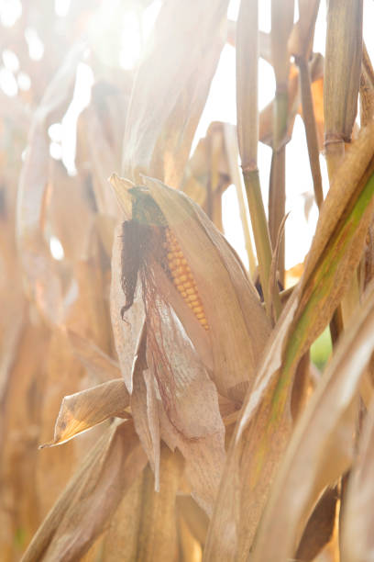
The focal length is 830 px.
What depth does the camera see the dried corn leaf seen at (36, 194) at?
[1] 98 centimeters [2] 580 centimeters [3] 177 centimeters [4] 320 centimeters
[1] 98 centimeters
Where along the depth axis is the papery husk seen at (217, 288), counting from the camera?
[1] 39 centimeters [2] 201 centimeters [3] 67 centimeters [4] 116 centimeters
[3] 67 centimeters
